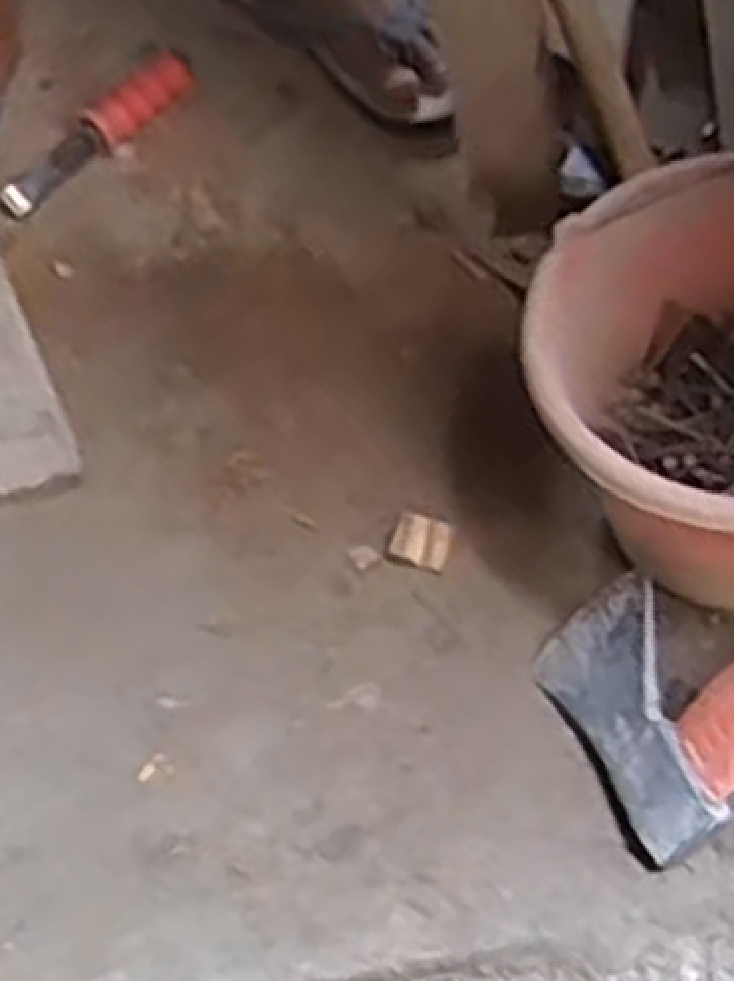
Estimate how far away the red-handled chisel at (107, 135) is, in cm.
104.7
